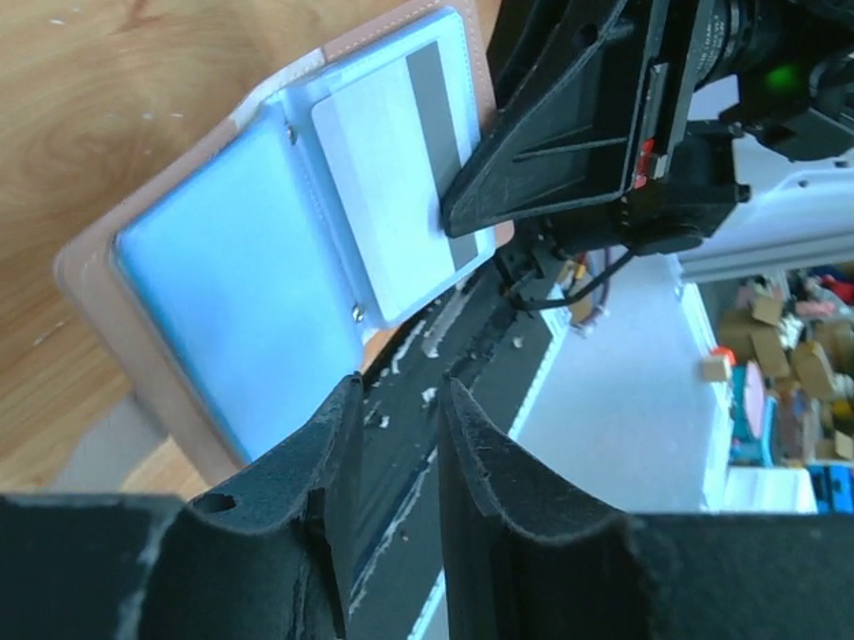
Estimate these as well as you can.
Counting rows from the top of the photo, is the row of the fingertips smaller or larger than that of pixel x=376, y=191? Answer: larger
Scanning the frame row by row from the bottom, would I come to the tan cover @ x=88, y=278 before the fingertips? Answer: no
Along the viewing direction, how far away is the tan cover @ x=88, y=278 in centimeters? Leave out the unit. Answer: 12.3
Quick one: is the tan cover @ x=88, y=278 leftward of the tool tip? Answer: yes
